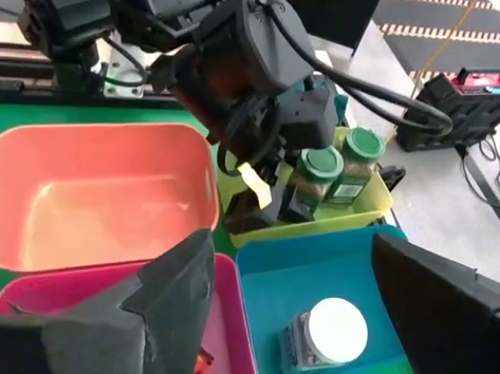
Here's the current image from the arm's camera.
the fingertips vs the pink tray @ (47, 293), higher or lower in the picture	Higher.
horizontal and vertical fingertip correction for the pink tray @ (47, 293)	195 mm to the left; 129 mm down.
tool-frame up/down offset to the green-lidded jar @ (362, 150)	36 mm down.
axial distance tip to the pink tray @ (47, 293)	140 mm.
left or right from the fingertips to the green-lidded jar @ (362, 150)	Right.
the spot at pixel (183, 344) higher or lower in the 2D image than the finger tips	Lower.
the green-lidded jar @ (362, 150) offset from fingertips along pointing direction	258 mm.
